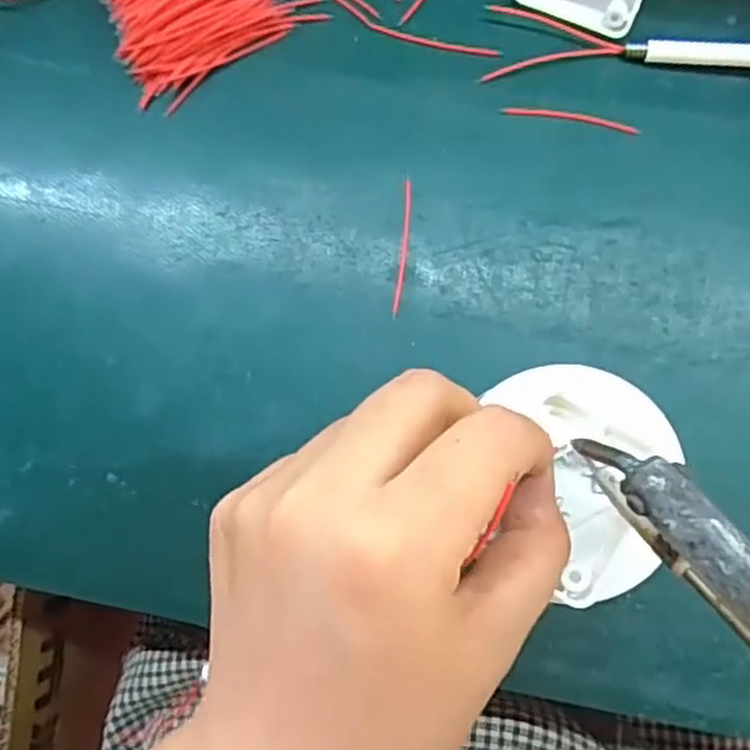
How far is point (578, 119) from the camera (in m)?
0.281
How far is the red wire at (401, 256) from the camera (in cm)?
28.2
